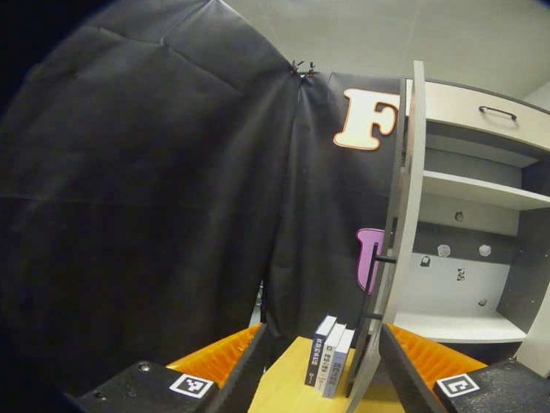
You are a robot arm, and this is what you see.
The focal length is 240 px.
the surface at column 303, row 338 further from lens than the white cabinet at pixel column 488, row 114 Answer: yep
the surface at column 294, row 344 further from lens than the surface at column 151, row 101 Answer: yep
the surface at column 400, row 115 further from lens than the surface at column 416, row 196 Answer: yep
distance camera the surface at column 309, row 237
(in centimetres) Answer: 92.4 cm
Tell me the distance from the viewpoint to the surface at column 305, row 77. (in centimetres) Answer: 102.1 cm
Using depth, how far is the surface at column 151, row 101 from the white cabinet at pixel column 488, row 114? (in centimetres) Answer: 82.1 cm
